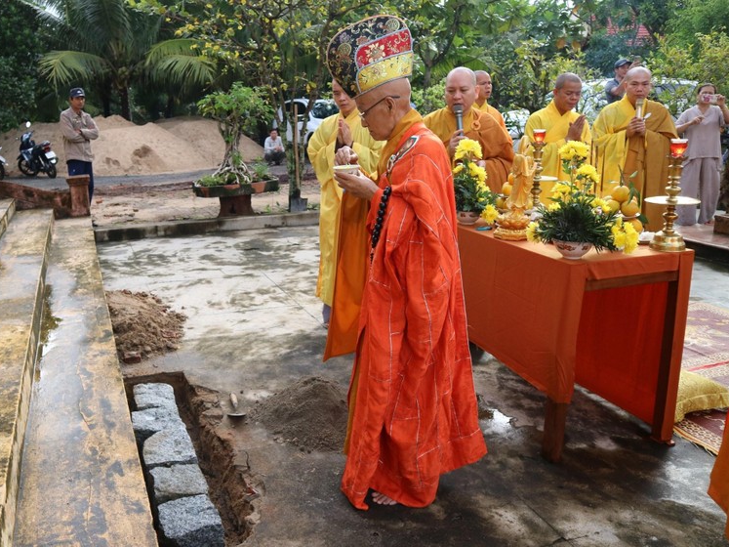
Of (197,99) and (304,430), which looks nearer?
(304,430)

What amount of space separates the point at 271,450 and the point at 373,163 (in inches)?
83.9

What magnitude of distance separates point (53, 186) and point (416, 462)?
13347 mm

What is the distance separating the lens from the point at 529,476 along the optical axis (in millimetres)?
2891

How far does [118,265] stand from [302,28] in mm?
5198

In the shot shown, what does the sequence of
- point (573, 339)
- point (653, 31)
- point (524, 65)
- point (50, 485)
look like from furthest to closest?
point (653, 31) → point (524, 65) → point (573, 339) → point (50, 485)

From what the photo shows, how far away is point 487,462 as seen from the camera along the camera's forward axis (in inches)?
119

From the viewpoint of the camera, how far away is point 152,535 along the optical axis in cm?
212

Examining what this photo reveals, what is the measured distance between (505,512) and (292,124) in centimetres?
791

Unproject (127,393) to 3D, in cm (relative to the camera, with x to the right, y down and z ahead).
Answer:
(-139, 70, 382)

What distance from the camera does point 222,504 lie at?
9.42ft

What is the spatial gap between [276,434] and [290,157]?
707cm

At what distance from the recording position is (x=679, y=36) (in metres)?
19.9

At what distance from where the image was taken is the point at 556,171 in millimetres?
5768

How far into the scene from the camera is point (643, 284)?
3146mm

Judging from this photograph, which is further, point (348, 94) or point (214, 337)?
point (214, 337)

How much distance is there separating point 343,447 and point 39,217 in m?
5.54

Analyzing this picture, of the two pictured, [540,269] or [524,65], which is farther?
[524,65]

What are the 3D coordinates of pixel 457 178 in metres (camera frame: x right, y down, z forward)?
(0.54, -0.55, 3.78)

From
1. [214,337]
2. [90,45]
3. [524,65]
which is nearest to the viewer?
[214,337]

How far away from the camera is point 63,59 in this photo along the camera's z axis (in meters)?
16.0

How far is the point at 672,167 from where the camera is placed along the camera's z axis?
3.19 meters

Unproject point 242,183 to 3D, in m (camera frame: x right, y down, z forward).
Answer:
(-1.73, -1.28, 9.20)
